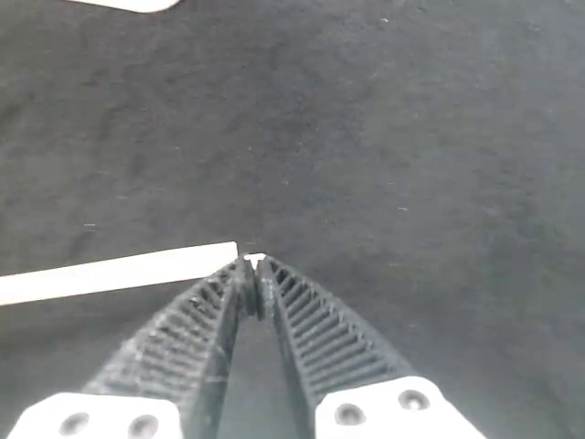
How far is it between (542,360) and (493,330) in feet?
0.073

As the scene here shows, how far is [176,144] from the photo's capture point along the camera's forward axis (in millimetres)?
179

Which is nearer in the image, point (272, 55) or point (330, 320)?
point (330, 320)

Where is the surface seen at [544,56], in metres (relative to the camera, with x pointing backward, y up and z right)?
(-0.211, 0.080, 0.130)

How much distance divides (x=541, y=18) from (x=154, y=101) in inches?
7.97

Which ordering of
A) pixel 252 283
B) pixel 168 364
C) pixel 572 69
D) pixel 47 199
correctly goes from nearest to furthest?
1. pixel 168 364
2. pixel 252 283
3. pixel 47 199
4. pixel 572 69

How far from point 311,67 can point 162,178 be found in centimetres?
8.7

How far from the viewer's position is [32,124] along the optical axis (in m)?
0.176

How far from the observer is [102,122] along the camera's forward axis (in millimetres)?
179

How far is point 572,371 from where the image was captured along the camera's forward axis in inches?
6.52

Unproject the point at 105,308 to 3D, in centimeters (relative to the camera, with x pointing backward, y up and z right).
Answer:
(-15.7, -3.6, -6.9)

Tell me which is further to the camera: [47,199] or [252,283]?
[47,199]

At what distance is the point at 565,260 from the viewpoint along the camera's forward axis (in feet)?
0.589

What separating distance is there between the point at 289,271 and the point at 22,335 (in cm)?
10.5

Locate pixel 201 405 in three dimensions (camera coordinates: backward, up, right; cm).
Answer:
(-8.3, -3.8, -1.7)

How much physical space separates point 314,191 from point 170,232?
63 millimetres

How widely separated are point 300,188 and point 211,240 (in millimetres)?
44

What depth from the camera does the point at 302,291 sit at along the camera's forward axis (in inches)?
4.61

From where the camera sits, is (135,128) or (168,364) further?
(135,128)

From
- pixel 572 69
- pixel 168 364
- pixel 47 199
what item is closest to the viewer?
pixel 168 364

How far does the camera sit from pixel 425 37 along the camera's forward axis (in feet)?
0.681

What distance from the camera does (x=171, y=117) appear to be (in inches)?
7.19

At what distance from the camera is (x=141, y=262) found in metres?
0.163
